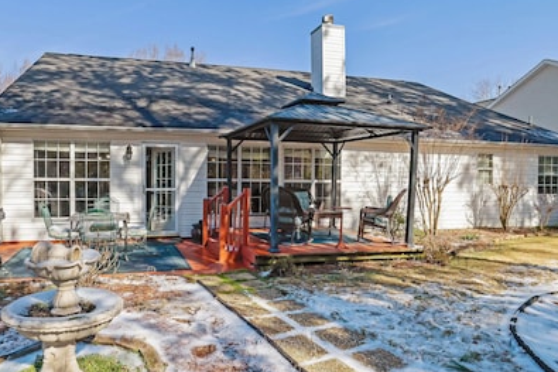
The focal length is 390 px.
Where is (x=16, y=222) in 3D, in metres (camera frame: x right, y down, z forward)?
(-5.55, 0.77, 7.56)

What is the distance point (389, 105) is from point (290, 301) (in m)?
9.23

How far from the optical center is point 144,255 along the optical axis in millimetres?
6974

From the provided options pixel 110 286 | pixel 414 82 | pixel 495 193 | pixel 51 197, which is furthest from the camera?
pixel 414 82

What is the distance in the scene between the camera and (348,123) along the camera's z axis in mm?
6522

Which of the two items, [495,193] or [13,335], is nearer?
[13,335]

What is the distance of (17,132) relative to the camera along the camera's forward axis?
739 cm

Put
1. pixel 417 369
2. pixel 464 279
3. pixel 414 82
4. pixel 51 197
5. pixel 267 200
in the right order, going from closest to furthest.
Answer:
1. pixel 417 369
2. pixel 464 279
3. pixel 51 197
4. pixel 267 200
5. pixel 414 82

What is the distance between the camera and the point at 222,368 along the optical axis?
3.05 m

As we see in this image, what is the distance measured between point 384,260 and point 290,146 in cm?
372

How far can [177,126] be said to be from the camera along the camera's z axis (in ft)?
27.7

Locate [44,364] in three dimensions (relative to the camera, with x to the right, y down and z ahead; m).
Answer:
(-1.61, 1.22, 2.47)

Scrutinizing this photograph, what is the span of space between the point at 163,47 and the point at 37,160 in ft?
79.9

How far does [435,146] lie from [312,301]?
7.54 meters

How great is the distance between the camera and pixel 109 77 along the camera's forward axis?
422 inches

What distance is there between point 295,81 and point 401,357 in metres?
11.2

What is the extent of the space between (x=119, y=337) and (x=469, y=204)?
10.7 metres

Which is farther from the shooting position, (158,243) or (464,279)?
(158,243)

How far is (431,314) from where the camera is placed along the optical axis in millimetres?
4570

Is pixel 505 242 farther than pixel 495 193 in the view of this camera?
No

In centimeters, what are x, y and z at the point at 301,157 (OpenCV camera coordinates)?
(49, -70, 996)

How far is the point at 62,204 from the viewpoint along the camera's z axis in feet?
25.9

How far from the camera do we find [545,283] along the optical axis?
6.13m
